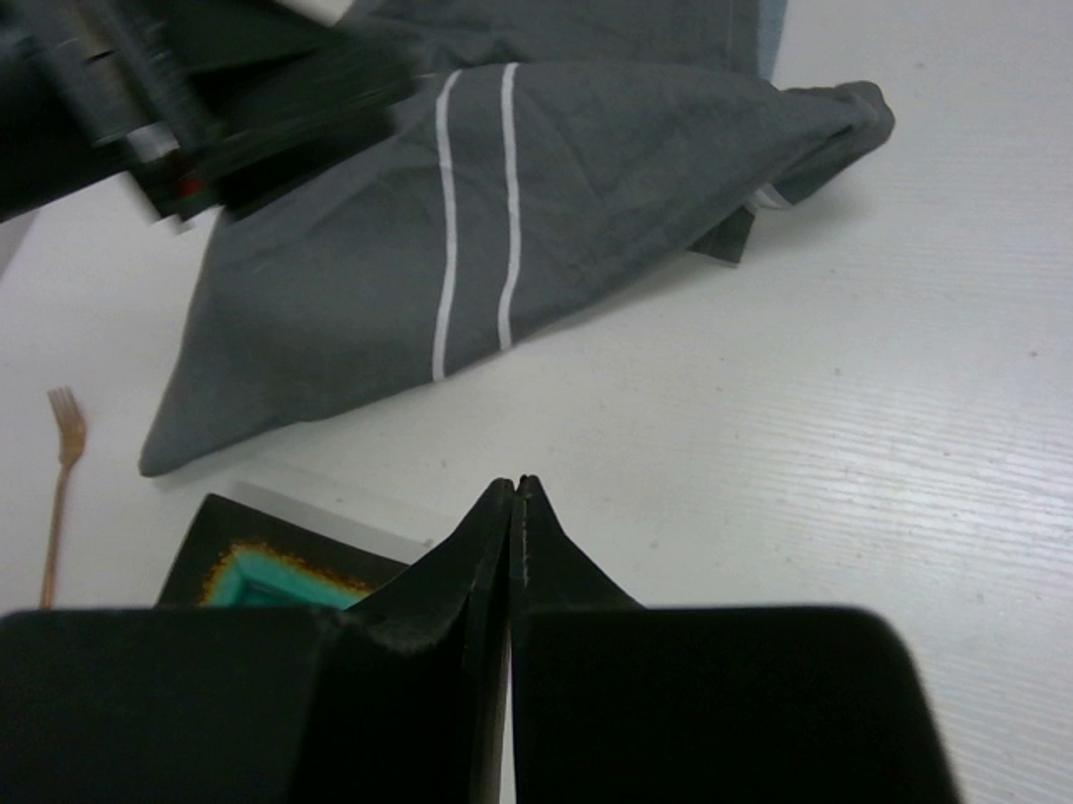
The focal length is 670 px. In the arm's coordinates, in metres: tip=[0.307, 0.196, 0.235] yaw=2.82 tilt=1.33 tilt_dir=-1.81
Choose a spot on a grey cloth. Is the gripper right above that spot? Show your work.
Grey cloth: pixel (341, 300)
Where the gripper would land: (668, 615)
Error right in the image ~ -0.198 m
Error up in the image ~ 0.212 m
Image right, in the arm's axes = (cos(yaw), sin(yaw)) = (cos(2.82), sin(2.82)) = (-0.949, 0.316)
Image up, in the arm's axes = (-sin(yaw), cos(yaw)) = (-0.316, -0.949)
Move = error right * image right + error up * image up = -0.198 * (-0.949, 0.316) + 0.212 * (-0.316, -0.949) = (0.121, -0.264) m
New position = tip + move = (0.307, 0.196) + (0.121, -0.264) = (0.428, -0.068) m
Length of the move = sqrt(0.121**2 + (-0.264)**2) = 0.290 m
Lined up (within 0.02 m)? 0.290 >= 0.02, so no
